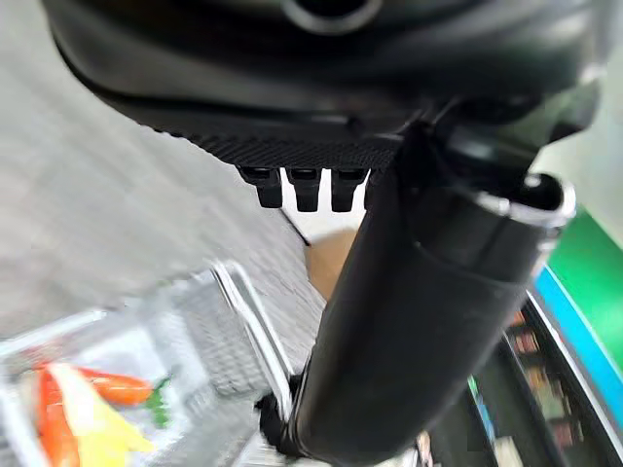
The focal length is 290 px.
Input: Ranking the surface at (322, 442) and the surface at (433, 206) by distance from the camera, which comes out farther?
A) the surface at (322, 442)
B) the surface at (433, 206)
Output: A
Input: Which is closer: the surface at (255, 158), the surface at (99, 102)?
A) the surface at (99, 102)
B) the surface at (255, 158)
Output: B
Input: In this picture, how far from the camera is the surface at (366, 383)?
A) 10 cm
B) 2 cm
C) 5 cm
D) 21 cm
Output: A
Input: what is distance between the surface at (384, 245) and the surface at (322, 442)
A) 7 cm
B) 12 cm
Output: B
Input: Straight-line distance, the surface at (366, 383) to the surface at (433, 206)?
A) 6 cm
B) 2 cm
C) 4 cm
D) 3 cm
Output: A
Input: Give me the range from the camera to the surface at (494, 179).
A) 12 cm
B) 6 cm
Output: B
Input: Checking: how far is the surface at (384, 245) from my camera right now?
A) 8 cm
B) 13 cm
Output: A
